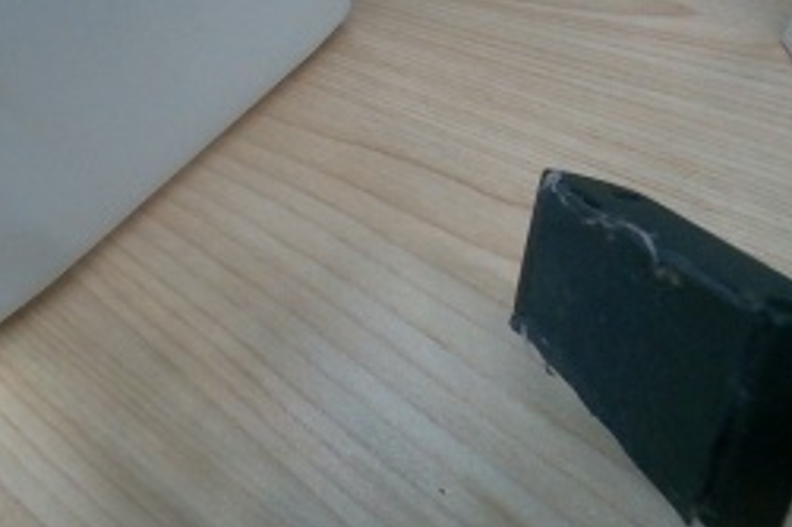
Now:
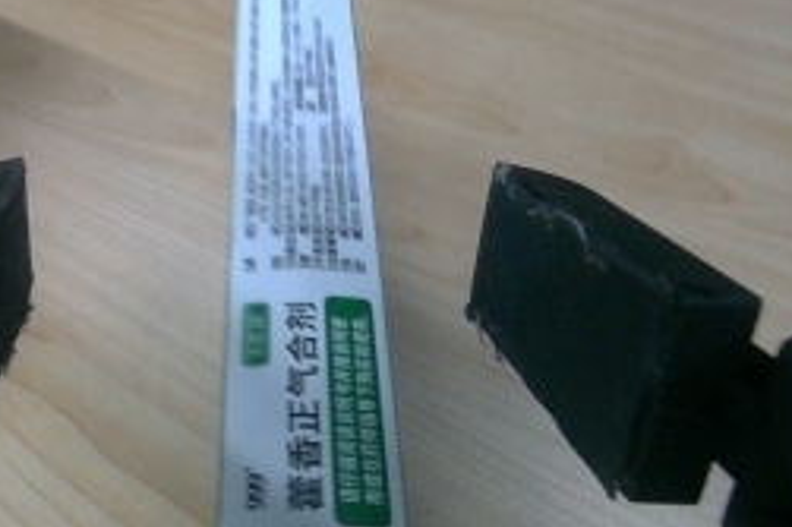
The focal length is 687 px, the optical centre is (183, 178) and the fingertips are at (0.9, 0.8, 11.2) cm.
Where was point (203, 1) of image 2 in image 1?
out of view
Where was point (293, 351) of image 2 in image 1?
out of view
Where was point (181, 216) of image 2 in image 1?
[685, 82]
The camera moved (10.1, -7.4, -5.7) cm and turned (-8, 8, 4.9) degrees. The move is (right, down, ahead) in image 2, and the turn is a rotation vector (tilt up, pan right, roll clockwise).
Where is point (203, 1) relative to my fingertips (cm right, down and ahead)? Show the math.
Same point in image 1: out of view, so can't triangulate
Estimated depth ≈ 31.1 cm
Right of the camera = (x - centre x) * depth / focal length = (203 - 183) * 31.1 / 687 = 0.9 cm
Down from the camera = (y - centre y) * depth / focal length = (1 - 178) * 31.1 / 687 = -8.0 cm
From the fingertips = (right, down, depth) - fingertips = (0.9, -8.0, 31.1) - (0.9, 0.8, 11.2) = (0.0, -8.8, 19.9) cm
Would closing now pinch that exact spot? no
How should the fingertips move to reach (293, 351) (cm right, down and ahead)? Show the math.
Same point in image 1: out of view, so can't triangulate
Estimated depth ≈ 11.3 cm
Right of the camera = (x - centre x) * depth / focal length = (293 - 183) * 11.3 / 687 = 1.8 cm
Down from the camera = (y - centre y) * depth / focal length = (351 - 178) * 11.3 / 687 = 2.8 cm
From the fingertips = (right, down, depth) - fingertips = (1.8, 2.8, 11.3) - (0.9, 0.8, 11.2) = (0.9, 2.0, 0.1) cm
Would closing now pinch that exact spot? no
